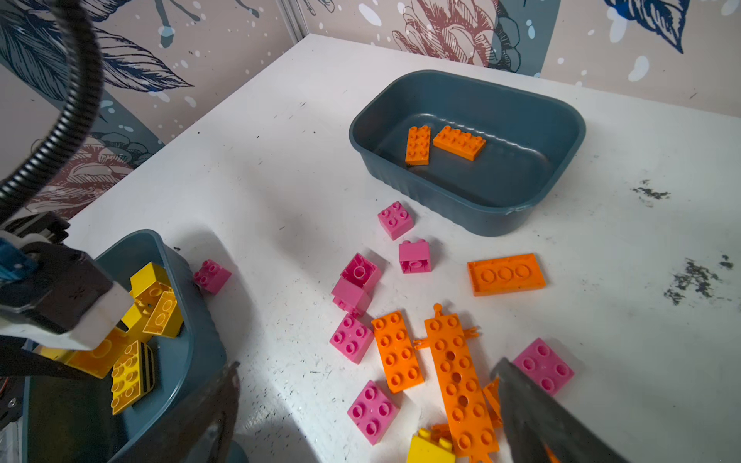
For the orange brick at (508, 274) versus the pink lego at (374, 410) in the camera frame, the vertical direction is up.
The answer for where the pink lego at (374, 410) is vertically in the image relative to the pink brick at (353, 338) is down.
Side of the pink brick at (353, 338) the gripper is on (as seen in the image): right
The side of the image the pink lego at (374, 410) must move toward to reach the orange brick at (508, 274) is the right.
